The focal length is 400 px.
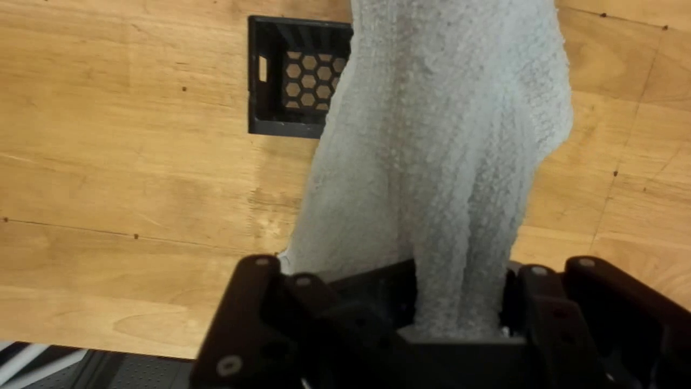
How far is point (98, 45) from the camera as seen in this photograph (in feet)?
1.26

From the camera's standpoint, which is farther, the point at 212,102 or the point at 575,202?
the point at 575,202

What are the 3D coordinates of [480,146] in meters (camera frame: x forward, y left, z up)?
(0.129, -0.043, 0.016)

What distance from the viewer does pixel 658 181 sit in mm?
452

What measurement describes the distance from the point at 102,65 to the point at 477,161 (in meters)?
0.40

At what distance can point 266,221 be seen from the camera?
0.44m

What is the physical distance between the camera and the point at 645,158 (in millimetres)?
443

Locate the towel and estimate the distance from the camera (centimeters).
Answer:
[448,135], 12.8 centimeters

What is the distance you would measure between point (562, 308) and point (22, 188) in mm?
508

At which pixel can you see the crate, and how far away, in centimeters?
(286,128), 28.0 centimeters

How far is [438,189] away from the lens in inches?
5.02

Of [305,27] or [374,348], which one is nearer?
[374,348]

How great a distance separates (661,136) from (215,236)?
50.6 centimetres

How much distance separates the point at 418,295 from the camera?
0.10 m

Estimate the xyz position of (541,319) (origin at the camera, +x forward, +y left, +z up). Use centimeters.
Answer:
(9.3, -4.6, -2.9)

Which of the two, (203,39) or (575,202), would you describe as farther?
(575,202)

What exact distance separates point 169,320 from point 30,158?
0.743ft

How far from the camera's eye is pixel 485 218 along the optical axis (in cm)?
12.8

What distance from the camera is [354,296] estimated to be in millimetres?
114
